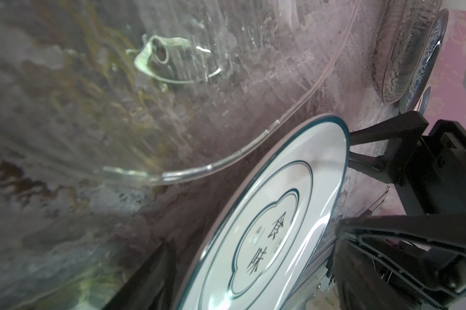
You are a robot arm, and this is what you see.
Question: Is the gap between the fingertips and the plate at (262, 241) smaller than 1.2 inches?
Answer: no

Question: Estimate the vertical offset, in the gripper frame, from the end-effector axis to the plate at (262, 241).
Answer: 1.9 inches down

